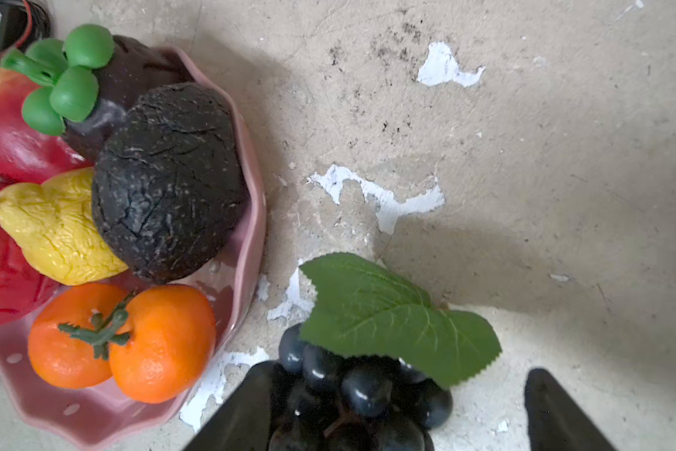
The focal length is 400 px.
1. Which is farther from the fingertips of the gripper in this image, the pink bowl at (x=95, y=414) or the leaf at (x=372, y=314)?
the pink bowl
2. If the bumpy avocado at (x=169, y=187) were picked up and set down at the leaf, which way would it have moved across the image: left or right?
right
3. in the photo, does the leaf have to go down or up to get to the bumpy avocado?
up
